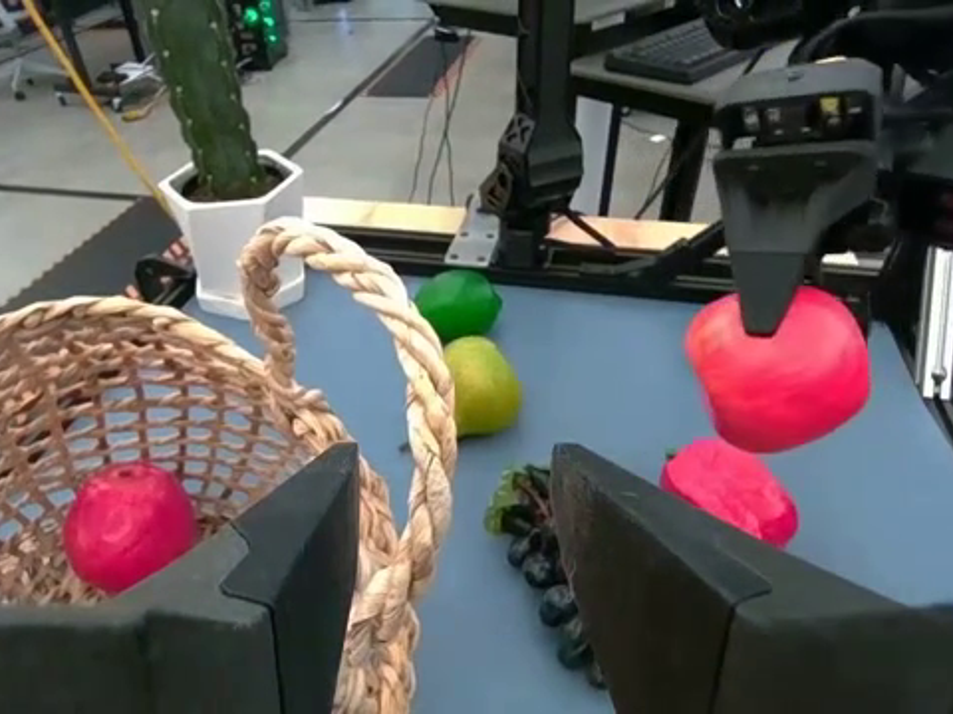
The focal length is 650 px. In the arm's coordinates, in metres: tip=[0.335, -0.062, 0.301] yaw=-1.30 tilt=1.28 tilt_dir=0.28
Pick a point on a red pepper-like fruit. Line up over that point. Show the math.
Red pepper-like fruit: at (785, 383)
Going straight down, the gripper lands: below the picture
Error right in the picture ≈ 0.146 m
Error up in the picture ≈ 0.130 m
Picture right, in the arm's axes = (cos(yaw), sin(yaw)) = (cos(-1.30), sin(-1.30)) = (0.267, -0.964)
Picture up, in the arm's axes = (-sin(yaw), cos(yaw)) = (0.964, 0.267)
Move = error right × picture right + error up × picture up = 0.146 × (0.267, -0.964) + 0.130 × (0.964, 0.267) = (0.164, -0.106) m
Goal = tip + move = (0.335, -0.062) + (0.164, -0.106) = (0.499, -0.168) m
Distance to move = √(0.164² + (-0.106)²) = 0.195 m
Lined up to begin with (within 0.02 m)? 0.195 ≥ 0.02, so no
